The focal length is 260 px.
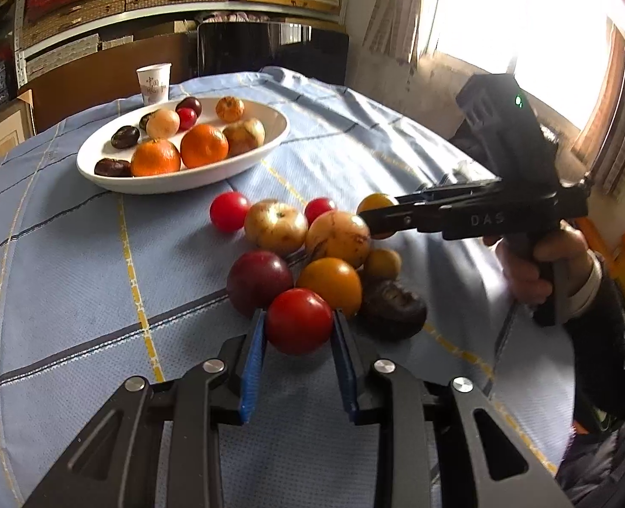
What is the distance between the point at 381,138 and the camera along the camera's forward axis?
35.8cm

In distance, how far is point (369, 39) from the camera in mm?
1212

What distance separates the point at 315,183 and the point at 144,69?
445 millimetres

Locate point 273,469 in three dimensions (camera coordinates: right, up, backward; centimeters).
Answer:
(-1.6, -10.2, -9.2)

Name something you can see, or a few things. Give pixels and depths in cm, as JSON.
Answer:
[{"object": "white dish", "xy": [225, 170], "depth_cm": 20.5}, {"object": "red tomato", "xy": [298, 320], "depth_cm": 10.5}]

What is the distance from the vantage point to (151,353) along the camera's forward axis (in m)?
0.12

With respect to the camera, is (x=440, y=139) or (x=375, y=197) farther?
(x=440, y=139)

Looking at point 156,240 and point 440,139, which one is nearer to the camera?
point 156,240

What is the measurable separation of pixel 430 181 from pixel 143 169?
1.067 ft

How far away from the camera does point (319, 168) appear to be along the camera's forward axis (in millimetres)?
286

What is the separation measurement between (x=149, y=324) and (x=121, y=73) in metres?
1.32

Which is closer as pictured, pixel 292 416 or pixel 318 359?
pixel 292 416

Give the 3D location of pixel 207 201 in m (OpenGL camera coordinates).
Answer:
(-0.093, 0.046, -0.216)

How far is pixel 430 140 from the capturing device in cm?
41.3

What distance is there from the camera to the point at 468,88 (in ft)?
0.47

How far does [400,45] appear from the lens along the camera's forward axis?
1.08 meters

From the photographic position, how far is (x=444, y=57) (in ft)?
3.58

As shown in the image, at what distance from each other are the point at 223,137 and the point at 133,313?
6.62 inches
